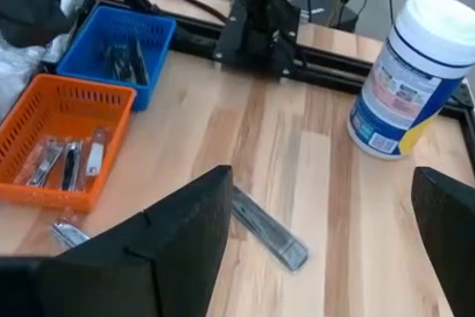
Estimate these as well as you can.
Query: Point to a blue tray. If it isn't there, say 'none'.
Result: (125,44)
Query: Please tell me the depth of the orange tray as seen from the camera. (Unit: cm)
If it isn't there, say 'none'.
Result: 44.7
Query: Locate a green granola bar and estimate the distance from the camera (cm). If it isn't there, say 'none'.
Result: none
